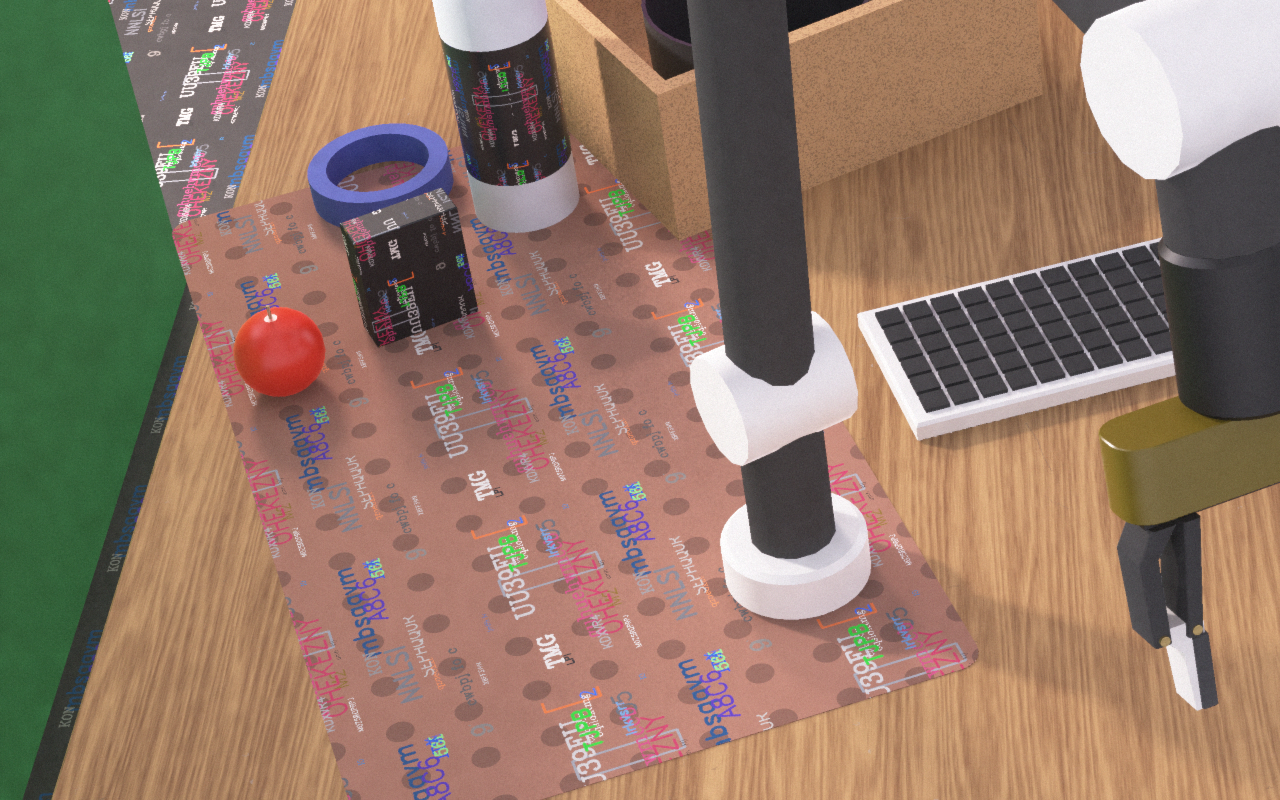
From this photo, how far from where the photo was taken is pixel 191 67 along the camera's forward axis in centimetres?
356.0

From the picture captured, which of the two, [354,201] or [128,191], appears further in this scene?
[128,191]

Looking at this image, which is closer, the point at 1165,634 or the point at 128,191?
the point at 1165,634

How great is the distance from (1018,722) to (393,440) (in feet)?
1.61

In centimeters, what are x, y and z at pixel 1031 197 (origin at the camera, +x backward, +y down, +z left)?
(-205.0, -14.0, -27.1)

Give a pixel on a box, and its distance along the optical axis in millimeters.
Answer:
(409,267), 1987 millimeters

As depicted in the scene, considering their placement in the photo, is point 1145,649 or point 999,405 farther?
point 999,405

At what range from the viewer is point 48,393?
2.73 metres

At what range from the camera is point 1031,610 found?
5.640 ft

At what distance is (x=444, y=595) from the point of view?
179.9 centimetres

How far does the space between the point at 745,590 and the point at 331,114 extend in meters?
0.69

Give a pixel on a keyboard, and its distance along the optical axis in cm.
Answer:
[1025,340], 189.5 cm

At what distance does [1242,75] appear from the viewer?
3.655 ft

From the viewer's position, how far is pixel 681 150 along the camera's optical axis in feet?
6.65

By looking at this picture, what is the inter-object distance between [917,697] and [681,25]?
2.320 feet

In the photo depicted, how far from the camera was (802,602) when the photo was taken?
172.6cm

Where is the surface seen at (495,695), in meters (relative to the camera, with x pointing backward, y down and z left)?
(-1.722, 0.172, 0.084)

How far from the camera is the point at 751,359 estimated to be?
1.64 metres

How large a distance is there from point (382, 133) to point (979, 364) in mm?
536
